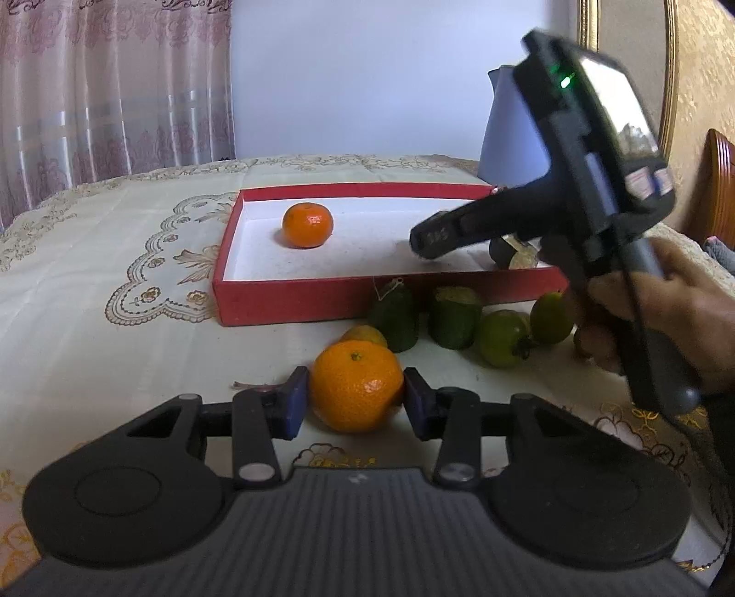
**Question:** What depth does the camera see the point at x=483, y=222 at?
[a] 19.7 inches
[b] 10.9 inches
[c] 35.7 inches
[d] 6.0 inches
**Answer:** d

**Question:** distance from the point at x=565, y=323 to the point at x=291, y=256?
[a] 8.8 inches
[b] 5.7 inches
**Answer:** a

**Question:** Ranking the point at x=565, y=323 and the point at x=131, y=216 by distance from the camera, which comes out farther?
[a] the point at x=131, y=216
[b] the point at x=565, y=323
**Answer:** a

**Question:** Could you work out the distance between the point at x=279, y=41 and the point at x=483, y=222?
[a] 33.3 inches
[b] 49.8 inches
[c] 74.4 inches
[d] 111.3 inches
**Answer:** b

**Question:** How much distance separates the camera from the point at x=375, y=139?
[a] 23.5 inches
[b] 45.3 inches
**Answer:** b

